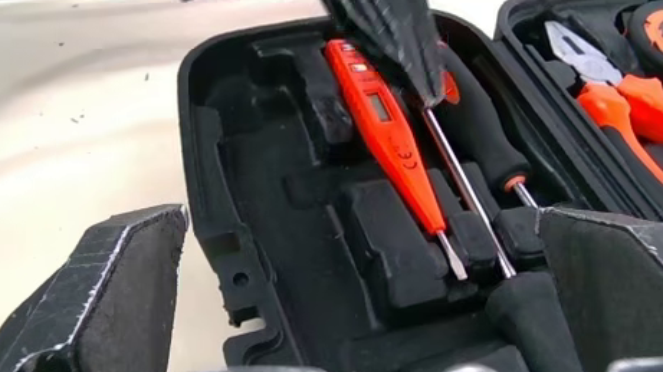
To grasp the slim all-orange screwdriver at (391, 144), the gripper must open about 16 mm.
